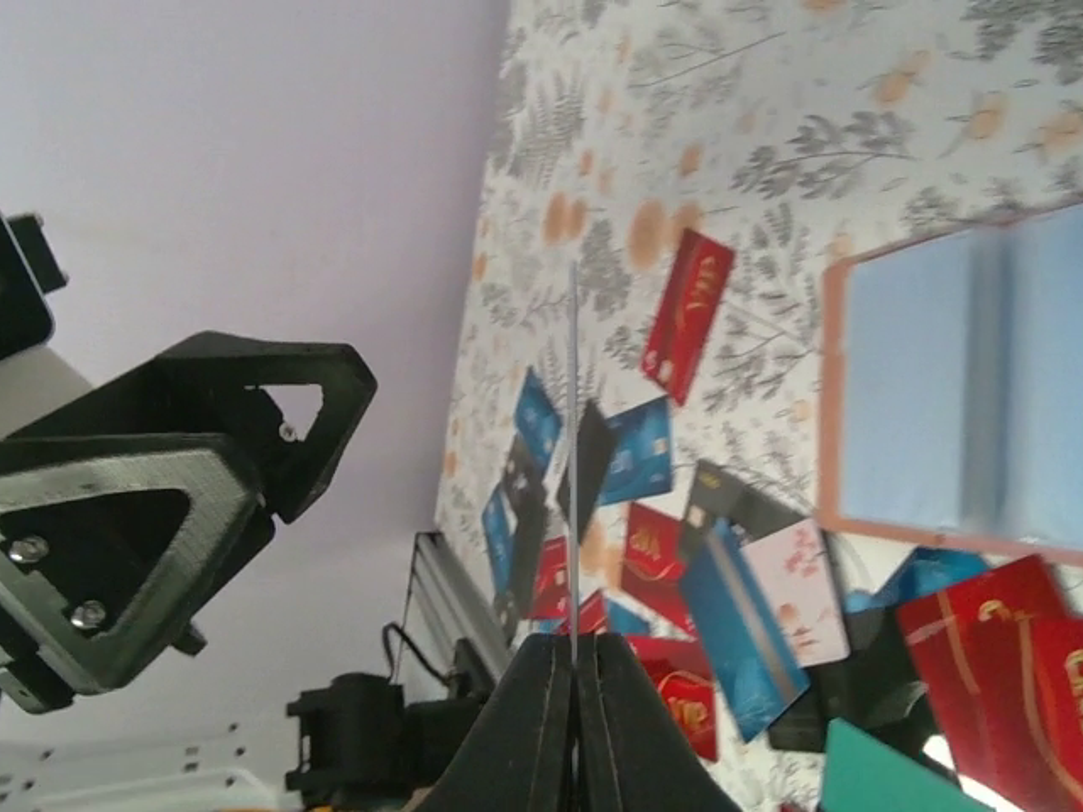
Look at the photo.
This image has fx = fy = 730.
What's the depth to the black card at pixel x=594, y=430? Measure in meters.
0.474 meters
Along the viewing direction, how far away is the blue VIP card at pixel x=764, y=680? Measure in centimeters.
30.9 centimeters
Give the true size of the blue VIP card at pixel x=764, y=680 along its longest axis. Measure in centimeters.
8.1 centimeters
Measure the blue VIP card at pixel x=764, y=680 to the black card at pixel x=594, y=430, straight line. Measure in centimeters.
20.6 centimeters
